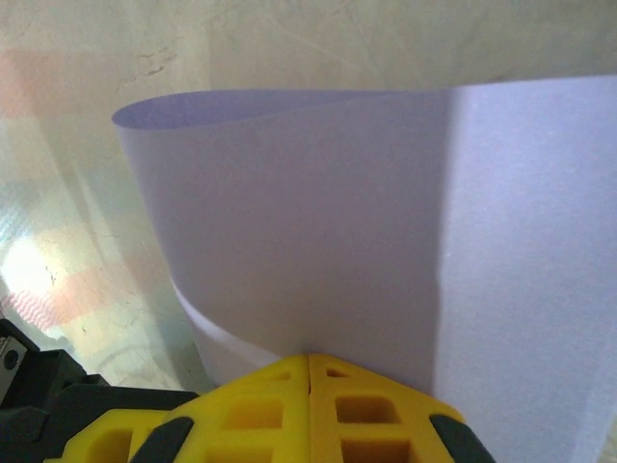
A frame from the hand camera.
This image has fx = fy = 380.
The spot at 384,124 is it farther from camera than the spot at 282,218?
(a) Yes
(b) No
(b)
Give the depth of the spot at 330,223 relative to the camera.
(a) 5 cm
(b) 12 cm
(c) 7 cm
(c)
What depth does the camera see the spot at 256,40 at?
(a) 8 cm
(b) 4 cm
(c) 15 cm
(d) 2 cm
(a)
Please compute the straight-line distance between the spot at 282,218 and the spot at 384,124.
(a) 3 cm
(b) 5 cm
(a)
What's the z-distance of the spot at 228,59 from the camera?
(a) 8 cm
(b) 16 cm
(a)
